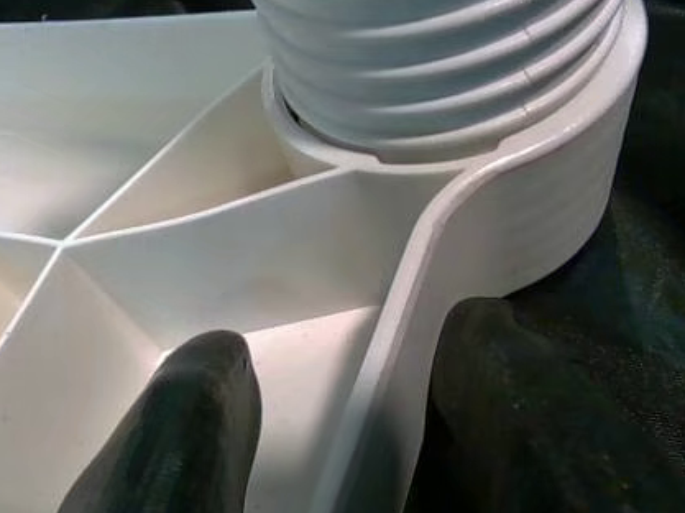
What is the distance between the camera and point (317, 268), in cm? approx. 12.6cm
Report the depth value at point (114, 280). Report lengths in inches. approx. 5.2in
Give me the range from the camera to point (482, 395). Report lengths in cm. approx. 8.0cm
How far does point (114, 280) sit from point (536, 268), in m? approx. 0.081m
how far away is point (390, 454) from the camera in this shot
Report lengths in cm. approx. 8.7cm
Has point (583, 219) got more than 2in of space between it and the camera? yep
